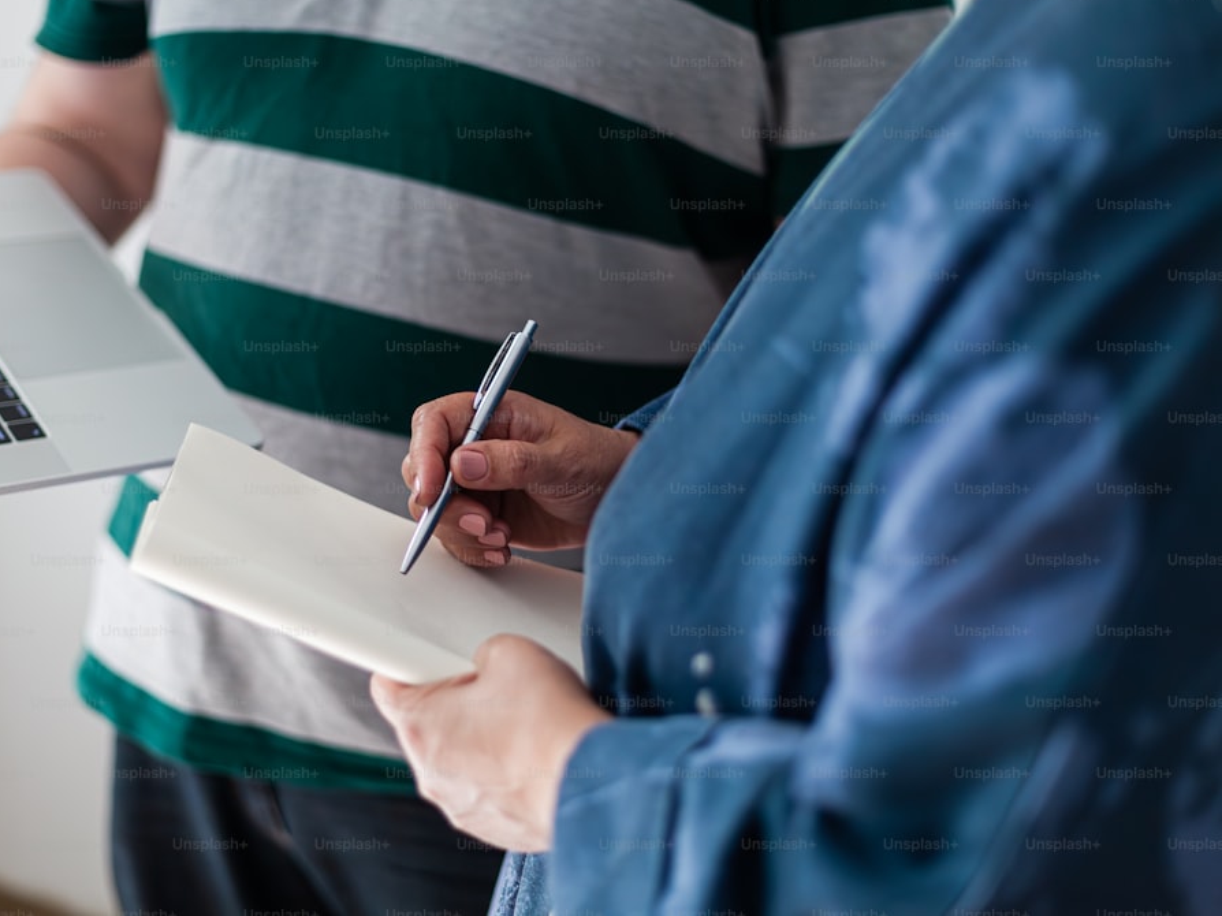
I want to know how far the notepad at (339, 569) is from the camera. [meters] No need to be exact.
0.86
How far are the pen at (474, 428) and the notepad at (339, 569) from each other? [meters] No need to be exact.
0.10
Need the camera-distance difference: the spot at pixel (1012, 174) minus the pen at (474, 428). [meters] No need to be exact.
-0.22
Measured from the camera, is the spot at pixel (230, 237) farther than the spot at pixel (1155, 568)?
Yes
